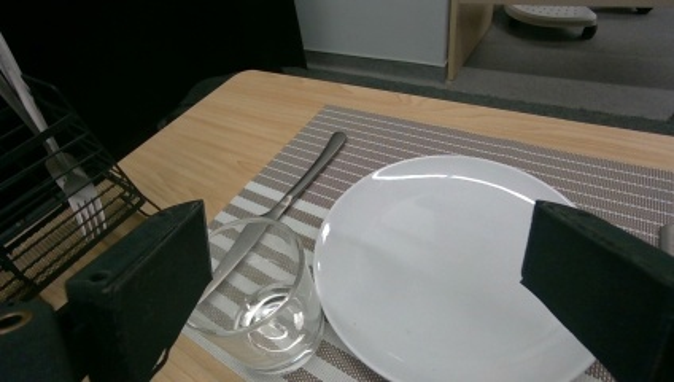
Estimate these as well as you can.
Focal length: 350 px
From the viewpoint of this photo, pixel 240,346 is 17.9 centimetres away.
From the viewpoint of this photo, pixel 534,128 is 34.9 centimetres away.
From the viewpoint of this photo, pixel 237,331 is 16.5 centimetres away.
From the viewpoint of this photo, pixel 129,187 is 31.9 centimetres away.
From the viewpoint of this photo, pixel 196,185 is 37.8 centimetres away.
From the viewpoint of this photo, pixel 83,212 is 30.6 centimetres away.
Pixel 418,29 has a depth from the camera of 140.0 centimetres.
